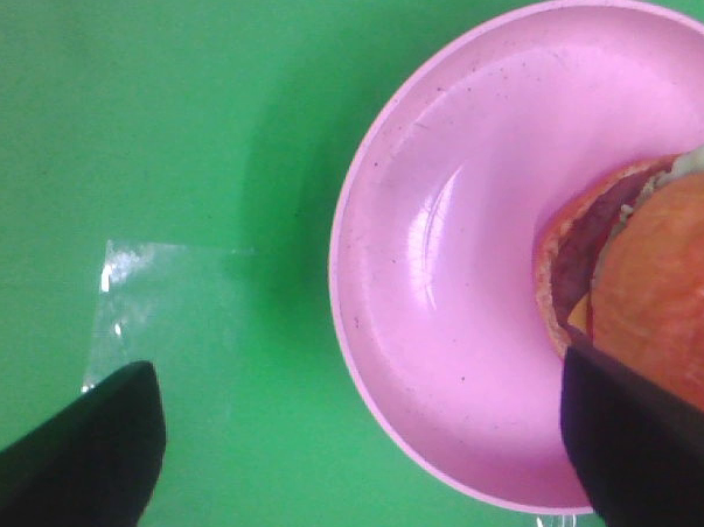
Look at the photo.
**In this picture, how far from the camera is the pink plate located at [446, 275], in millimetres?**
246 millimeters

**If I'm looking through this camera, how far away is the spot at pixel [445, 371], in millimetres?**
250 millimeters

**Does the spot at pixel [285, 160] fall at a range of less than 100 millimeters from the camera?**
nope

